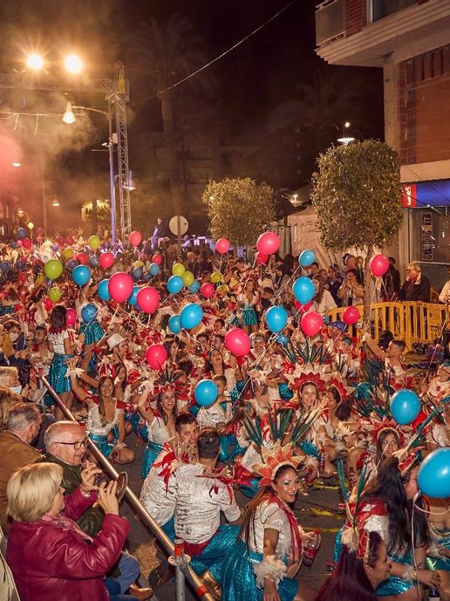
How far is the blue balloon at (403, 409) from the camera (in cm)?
610.5
